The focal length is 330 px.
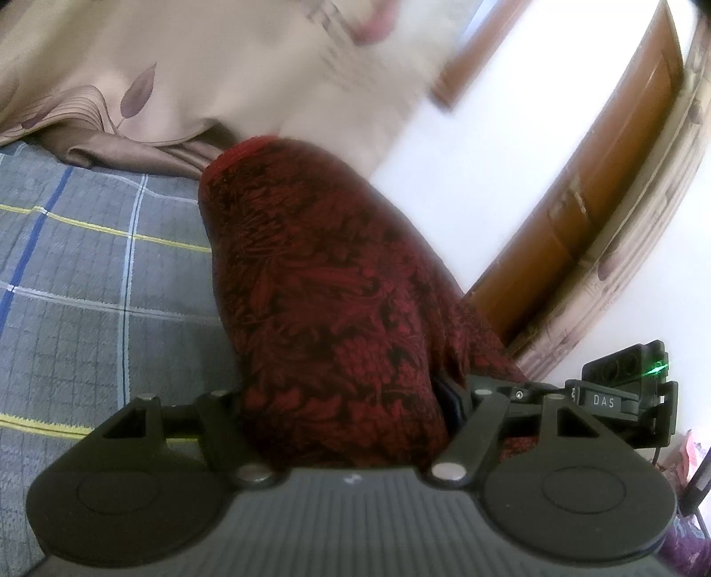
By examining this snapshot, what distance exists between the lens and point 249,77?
0.349m

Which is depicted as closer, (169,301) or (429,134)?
(169,301)

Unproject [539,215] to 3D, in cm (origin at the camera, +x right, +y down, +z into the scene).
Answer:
(52.1, -22.5, 82.1)

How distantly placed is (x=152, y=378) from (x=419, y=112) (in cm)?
59.4

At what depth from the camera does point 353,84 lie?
45.3 centimetres

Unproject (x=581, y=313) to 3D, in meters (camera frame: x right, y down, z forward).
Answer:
(0.879, 0.072, 1.078)

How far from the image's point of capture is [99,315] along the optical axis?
17.7 cm

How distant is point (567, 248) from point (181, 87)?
1173 mm

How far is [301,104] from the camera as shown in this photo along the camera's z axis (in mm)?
422

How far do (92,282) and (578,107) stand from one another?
1.001m

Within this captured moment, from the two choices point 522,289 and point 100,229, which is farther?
point 522,289

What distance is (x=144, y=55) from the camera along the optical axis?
11.63 inches

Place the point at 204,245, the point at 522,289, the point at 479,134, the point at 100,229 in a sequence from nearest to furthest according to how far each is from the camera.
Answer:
the point at 100,229
the point at 204,245
the point at 479,134
the point at 522,289

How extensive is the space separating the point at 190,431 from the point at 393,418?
0.060 metres

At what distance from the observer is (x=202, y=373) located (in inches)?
7.97

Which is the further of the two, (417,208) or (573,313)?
(573,313)

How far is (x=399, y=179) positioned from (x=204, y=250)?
449 mm

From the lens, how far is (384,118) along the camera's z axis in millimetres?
524

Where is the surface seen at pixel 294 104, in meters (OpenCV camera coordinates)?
(-0.087, -0.273, 0.412)

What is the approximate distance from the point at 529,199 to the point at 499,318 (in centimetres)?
46.3

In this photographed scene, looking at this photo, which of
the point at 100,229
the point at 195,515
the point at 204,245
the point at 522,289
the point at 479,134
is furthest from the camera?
the point at 522,289

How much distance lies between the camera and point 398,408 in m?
0.094

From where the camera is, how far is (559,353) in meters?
1.206
